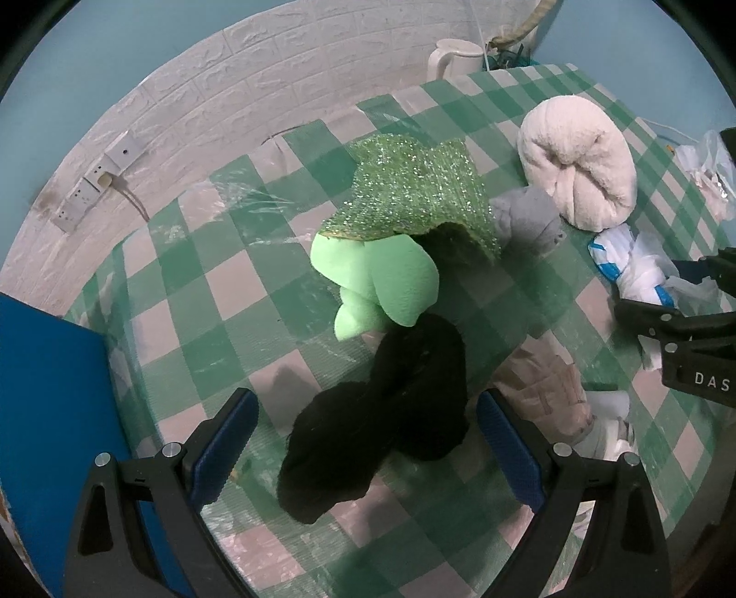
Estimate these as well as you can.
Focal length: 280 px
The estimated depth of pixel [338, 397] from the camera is 100 millimeters.
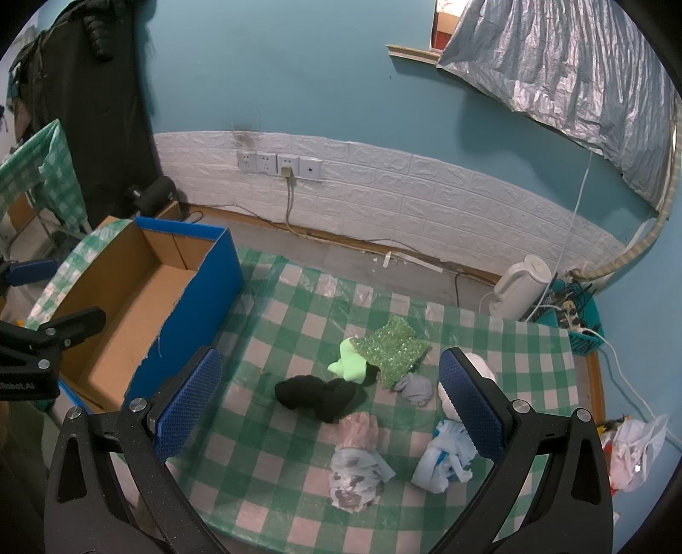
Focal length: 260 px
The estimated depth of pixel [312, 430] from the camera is 282 millimeters.
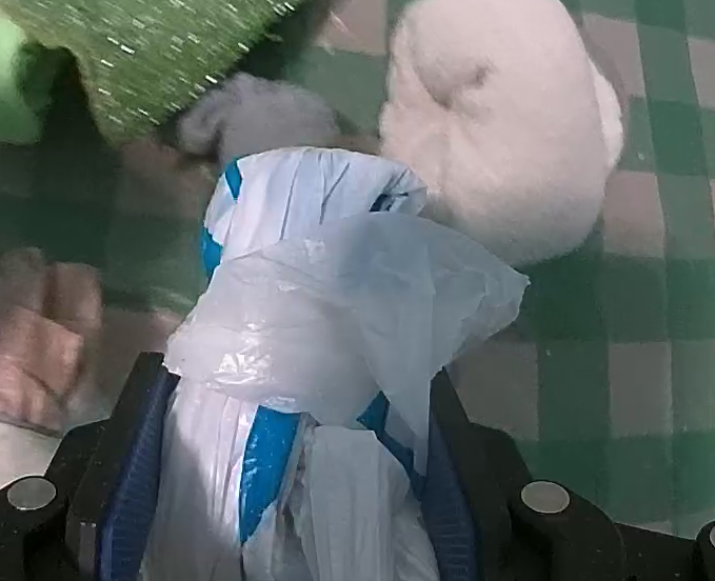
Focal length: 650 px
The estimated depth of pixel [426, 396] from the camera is 104 millimeters.
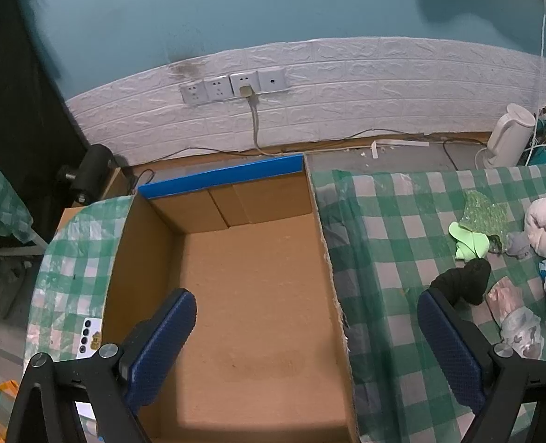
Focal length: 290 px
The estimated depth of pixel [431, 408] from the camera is 218 millimeters.
